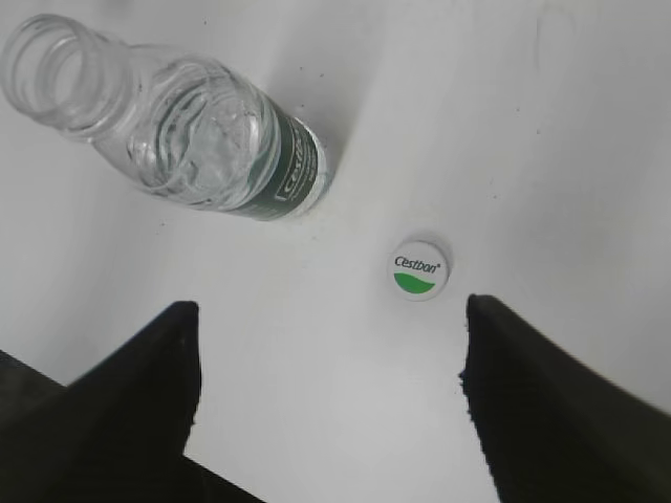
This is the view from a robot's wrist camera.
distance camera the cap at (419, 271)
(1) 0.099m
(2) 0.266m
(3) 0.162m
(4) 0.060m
2
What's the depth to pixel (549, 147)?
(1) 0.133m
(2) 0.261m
2
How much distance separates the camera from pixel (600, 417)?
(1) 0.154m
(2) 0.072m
2
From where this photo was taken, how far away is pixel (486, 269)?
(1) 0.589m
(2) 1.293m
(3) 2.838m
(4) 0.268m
4
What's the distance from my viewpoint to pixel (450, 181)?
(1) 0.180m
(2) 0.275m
2
